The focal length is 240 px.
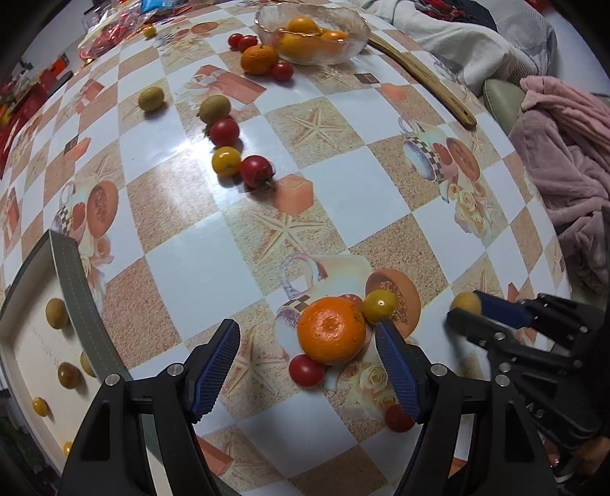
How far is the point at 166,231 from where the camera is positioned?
141 mm

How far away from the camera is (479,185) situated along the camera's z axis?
0.609 ft

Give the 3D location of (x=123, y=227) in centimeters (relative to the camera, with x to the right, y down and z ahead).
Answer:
(-13.9, -2.5, 13.6)

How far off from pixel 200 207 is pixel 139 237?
5.2 cm

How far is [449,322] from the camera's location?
14.8cm

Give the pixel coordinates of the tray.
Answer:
(76, 282)

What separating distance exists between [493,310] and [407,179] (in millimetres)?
125

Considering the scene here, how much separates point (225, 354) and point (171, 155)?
0.503ft

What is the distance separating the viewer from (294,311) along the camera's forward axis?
145 mm

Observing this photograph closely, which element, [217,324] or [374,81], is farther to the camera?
[374,81]

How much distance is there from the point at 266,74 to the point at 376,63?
13.8cm

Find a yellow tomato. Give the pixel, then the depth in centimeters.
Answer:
[379, 305], 13.3 centimeters

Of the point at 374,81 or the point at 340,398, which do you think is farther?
the point at 374,81

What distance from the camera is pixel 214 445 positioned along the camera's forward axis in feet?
0.39

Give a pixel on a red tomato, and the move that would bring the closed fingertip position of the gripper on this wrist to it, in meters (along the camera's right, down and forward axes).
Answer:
[306, 371], offset (0.000, 0.028, -0.008)

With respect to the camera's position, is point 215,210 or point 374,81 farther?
point 374,81

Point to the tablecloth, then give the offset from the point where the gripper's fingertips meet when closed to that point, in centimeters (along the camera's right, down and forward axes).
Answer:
(190, 267), offset (-7.5, -3.0, 0.9)

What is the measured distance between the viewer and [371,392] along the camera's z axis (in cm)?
14.1

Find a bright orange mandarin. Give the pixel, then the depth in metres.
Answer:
[331, 335], 0.115 metres

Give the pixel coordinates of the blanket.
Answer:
[564,152]

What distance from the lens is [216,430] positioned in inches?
4.83

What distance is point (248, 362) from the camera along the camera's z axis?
0.443 ft

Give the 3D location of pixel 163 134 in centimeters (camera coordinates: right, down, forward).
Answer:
(-12.2, -10.7, 15.2)
